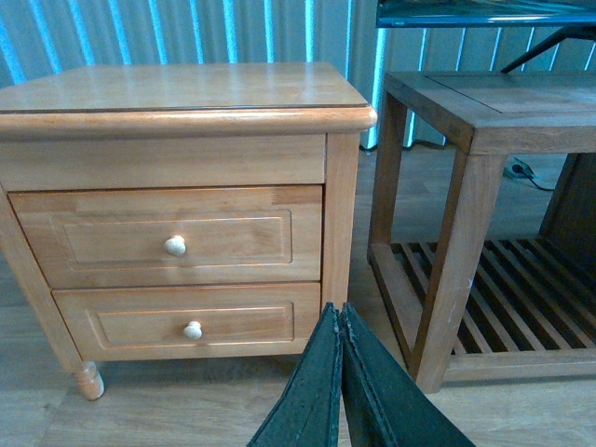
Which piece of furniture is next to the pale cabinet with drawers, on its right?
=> A darker table with a slatted lower shelf is next to the cabinet.
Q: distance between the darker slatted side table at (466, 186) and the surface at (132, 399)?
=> about 638 mm
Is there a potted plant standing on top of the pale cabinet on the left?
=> No, there is no potted plant on top of the pale cabinet.
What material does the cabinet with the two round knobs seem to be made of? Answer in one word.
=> Wood
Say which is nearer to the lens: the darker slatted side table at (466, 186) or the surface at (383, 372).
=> the surface at (383, 372)
